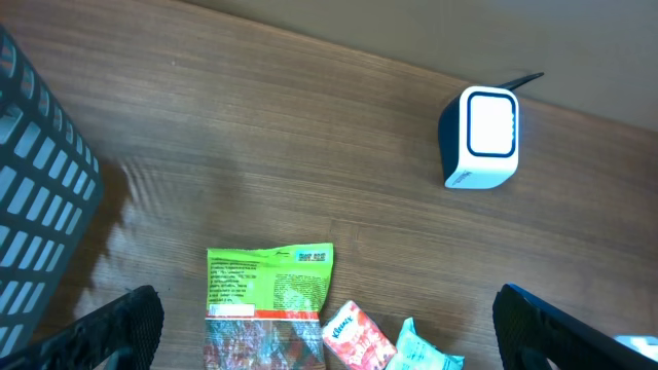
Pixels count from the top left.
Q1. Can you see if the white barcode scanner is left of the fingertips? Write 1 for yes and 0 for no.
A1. 0

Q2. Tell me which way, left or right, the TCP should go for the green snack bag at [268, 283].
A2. For the green snack bag at [268, 283], it's left.

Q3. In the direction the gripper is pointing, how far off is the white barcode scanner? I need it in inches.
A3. 13.8 inches.

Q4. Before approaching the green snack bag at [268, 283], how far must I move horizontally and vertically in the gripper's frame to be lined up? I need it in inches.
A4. Shift 2.6 inches to the left and 7.2 inches down.

